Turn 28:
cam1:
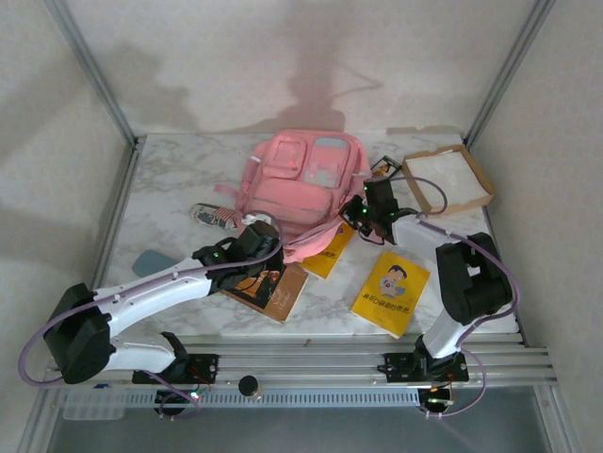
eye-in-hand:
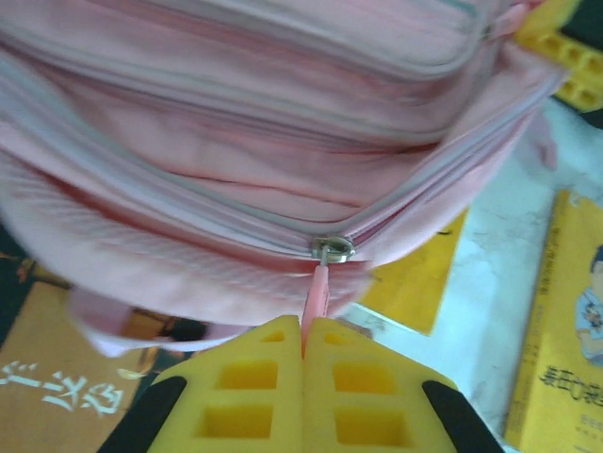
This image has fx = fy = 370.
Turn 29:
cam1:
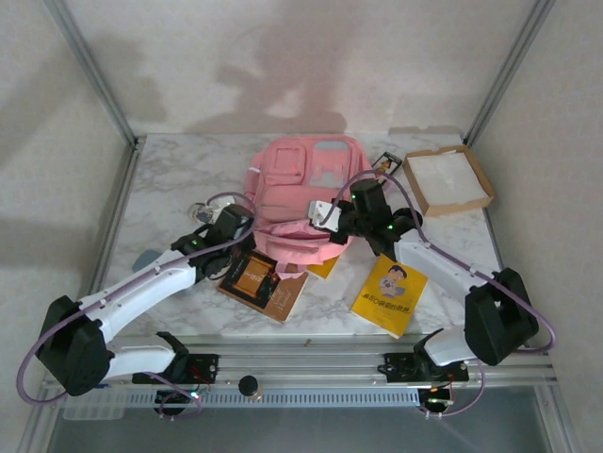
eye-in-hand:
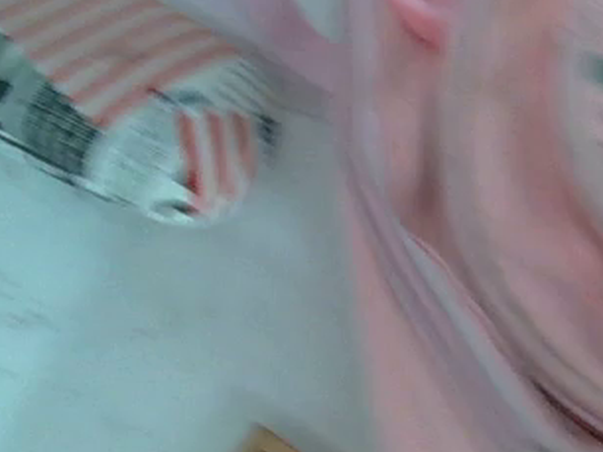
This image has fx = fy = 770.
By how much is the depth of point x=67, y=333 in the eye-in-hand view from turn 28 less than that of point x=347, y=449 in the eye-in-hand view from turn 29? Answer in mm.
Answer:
66 millimeters
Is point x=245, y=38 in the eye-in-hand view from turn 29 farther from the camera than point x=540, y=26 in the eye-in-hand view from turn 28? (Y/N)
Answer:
Y
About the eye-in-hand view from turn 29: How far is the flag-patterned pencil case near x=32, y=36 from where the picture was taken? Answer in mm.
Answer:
222 millimeters
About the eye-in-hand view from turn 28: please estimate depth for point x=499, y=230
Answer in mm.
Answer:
287 millimeters
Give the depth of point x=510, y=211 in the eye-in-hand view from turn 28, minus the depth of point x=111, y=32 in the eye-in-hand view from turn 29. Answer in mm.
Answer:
64 millimeters
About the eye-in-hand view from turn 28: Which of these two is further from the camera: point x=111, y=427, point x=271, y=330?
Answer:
Point x=111, y=427
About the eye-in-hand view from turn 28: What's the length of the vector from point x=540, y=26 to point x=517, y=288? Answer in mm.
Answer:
186 millimeters
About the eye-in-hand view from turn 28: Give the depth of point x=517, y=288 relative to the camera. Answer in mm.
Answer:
285 millimeters
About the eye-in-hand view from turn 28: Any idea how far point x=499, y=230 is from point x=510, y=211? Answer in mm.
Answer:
21 millimeters
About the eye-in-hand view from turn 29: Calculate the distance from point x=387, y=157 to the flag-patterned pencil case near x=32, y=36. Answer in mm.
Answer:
107 millimeters
